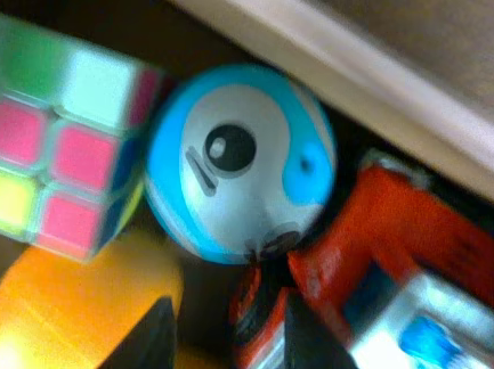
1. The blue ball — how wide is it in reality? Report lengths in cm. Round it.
It's about 5 cm across.
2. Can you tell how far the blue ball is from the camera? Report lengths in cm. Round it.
9 cm or so.
